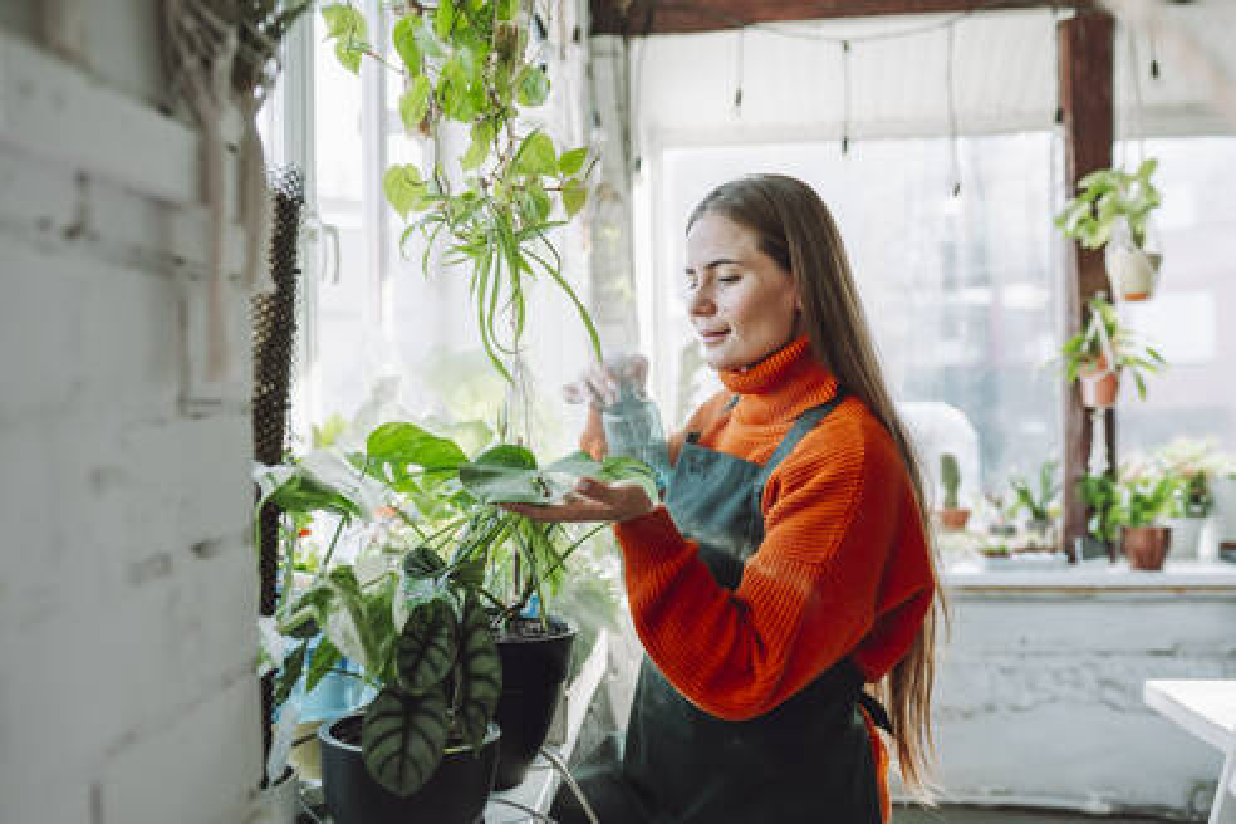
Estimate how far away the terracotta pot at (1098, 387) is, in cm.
293.4
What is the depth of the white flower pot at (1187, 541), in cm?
312.9
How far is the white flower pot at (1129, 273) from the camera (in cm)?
286.1
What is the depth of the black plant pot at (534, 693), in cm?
104.5
